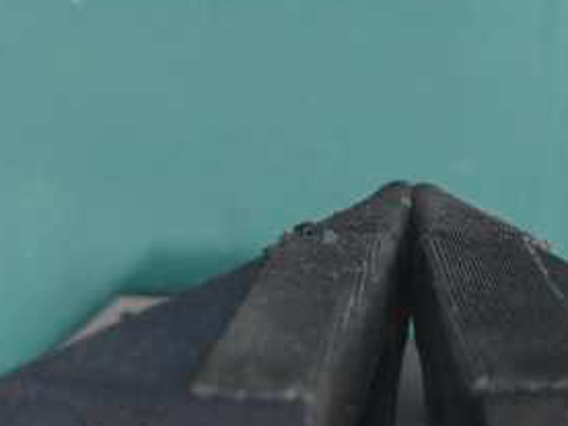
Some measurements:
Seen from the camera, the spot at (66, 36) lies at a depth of 17.4 in.
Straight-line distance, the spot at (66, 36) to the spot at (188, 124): 2.0 in.
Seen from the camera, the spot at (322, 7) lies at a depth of 17.2 in.
